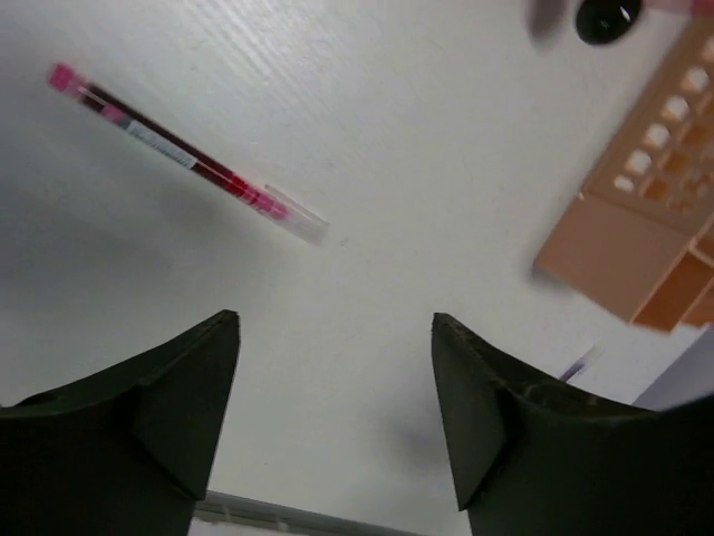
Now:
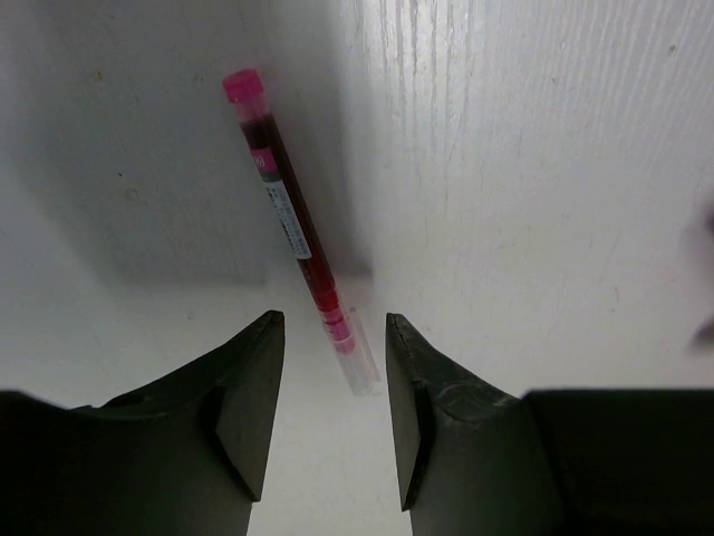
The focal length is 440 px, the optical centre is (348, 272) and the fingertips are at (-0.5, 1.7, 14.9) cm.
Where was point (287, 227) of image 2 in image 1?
[165, 150]
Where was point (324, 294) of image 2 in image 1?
[229, 182]
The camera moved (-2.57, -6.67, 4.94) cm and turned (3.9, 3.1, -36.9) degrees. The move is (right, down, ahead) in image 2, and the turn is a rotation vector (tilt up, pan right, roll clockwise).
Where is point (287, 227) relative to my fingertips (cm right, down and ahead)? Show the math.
In image 1: (165, 150)
Lens distortion: small
Without the rotation = (165, 150) rotated by (-3.9, -3.1, 36.9) degrees = (244, 86)
Parallax in y = 86 - 227 = -141 px
Pixels from centre = 86 - 272 = -186 px
Depth = (focal length * move down - pixels from centre * move ahead) / parallax = (440 * (-6.67) - (-186) * 4.94) / (-141) = (-2934.8 - (-918.84)) / (-141) = -2015.96 / (-141) = 14.3 cm
Right of the camera = (x - centre x) * depth / focal length = (287 - 348) * 14.3 / 440 = -2.0 cm
Down from the camera = (y - centre y) * depth / focal length = (227 - 272) * 14.3 / 440 = -1.5 cm
Offset = (right, down, depth) - fingertips = (-2.0, -1.5, 14.3) - (-0.5, 1.7, 14.9) = (-1.5, -3.2, -0.6) cm
Would closing now pinch that exact spot? no
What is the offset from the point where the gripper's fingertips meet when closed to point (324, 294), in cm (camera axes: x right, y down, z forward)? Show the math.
In image 1: (229, 182)
Lens distortion: small
Without the rotation = (229, 182) rotated by (-3.9, -3.1, 36.9) degrees = (276, 150)
Parallax in y = 150 - 294 = -144 px
Pixels from centre = 150 - 272 = -122 px
Depth = (focal length * move down - pixels from centre * move ahead) / parallax = (440 * (-6.67) - (-122) * 4.94) / (-144) = (-2934.8 - (-602.68)) / (-144) = -2332.12 / (-144) = 16.2 cm
Right of the camera = (x - centre x) * depth / focal length = (324 - 348) * 16.2 / 440 = -0.9 cm
Down from the camera = (y - centre y) * depth / focal length = (294 - 272) * 16.2 / 440 = 0.8 cm
Offset = (right, down, depth) - fingertips = (-0.9, 0.8, 16.2) - (-0.5, 1.7, 14.9) = (-0.4, -0.9, 1.3) cm
Would closing now pinch that exact spot? maybe
